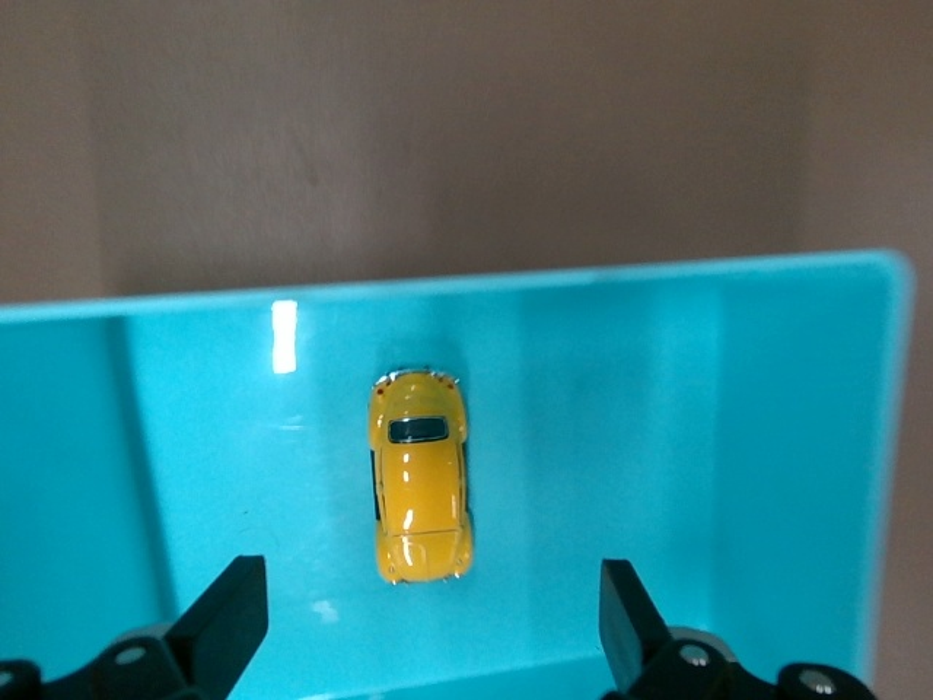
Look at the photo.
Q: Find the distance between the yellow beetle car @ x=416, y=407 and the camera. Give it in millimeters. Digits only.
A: 240
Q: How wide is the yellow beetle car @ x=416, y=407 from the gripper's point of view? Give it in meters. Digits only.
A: 0.040
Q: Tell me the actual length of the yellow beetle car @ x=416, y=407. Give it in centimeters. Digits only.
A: 9.6
